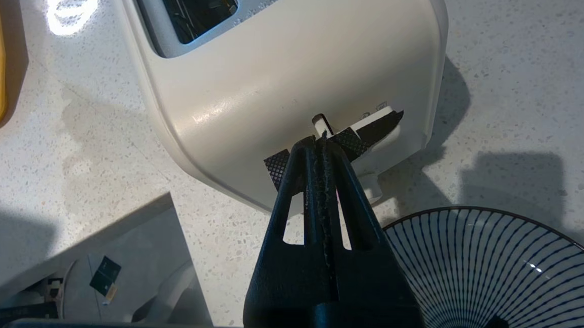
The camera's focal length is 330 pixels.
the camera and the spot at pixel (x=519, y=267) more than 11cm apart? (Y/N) Y
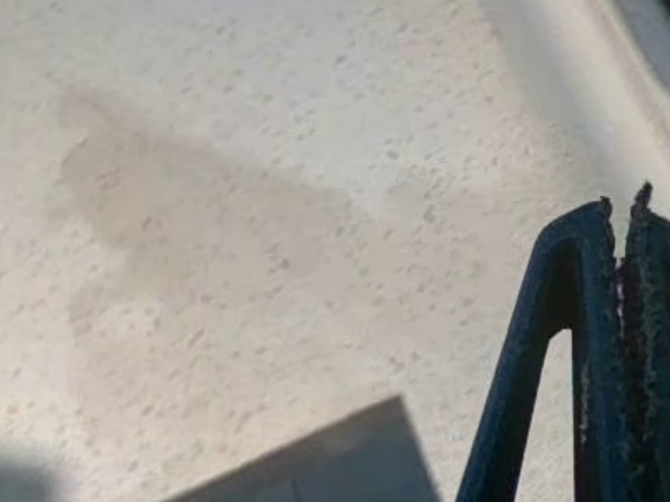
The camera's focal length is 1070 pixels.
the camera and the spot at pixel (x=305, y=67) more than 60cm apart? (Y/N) N
